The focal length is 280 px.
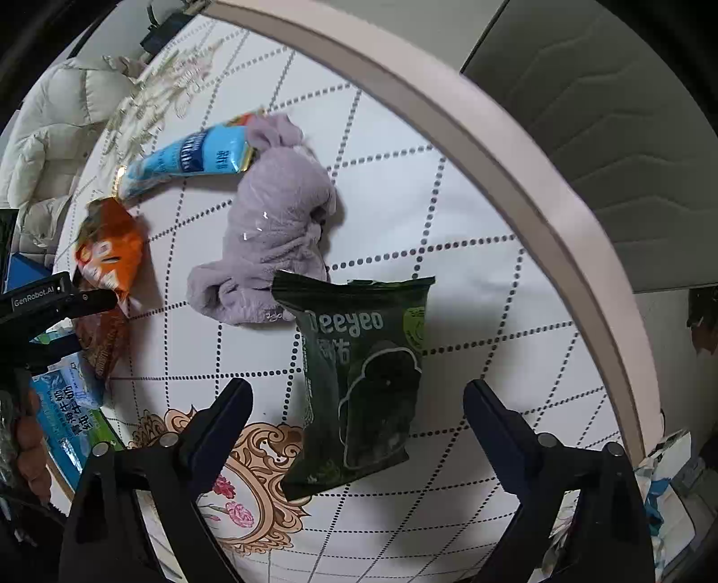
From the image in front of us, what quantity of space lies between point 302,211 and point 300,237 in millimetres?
15

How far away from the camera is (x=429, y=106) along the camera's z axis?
0.465 ft

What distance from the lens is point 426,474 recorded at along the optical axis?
0.19 meters

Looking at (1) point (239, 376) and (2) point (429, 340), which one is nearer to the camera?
(2) point (429, 340)

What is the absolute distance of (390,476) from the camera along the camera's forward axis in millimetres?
191

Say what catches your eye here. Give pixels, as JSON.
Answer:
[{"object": "green packet", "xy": [364, 381]}]

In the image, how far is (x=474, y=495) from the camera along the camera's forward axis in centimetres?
18.7

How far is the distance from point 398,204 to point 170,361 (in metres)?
0.23

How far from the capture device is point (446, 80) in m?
0.14

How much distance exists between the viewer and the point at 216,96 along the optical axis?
156 mm

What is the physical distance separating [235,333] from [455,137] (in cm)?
20.1

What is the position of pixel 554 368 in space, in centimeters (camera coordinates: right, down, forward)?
(14.3, 4.6, 16.0)

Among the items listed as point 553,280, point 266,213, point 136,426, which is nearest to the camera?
point 266,213

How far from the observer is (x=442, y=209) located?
0.505 ft

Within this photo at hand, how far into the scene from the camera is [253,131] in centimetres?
12.6

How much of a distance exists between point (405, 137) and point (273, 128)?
0.08m

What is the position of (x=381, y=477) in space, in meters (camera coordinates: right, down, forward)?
(0.019, 0.140, 0.192)

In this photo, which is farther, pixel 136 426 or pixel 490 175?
pixel 136 426
